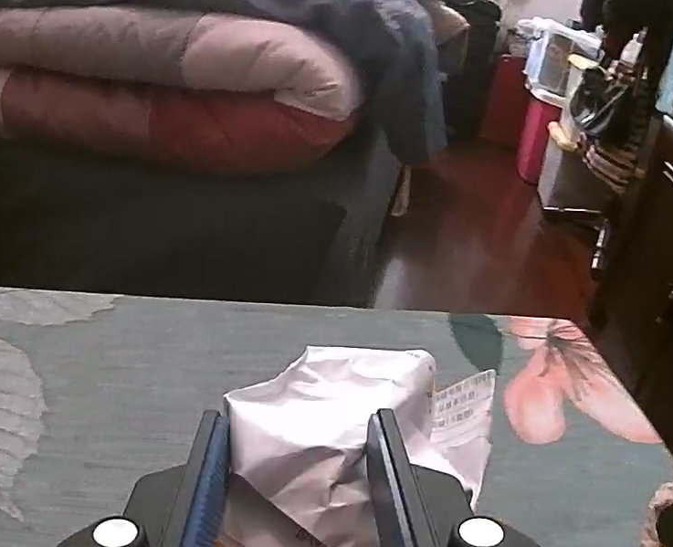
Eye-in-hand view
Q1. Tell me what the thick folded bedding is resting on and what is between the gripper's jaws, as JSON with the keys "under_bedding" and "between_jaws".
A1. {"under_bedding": "a dark bed or mattress", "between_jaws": "a crumpled piece of white paper"}

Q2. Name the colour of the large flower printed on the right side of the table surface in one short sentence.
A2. The flower is a pinkish-orange, peach colour.

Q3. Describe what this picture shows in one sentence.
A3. A gripper's two jaws are around a crumpled white paper on a flower-patterned green-grey surface, with folded bedding on a dark bed and a cluttered room with a shiny reddish-brown floor behind it.

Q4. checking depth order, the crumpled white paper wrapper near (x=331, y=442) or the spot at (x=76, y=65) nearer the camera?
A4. crumpled white paper wrapper near (x=331, y=442)

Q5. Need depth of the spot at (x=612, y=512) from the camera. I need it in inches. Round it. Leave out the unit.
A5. 12

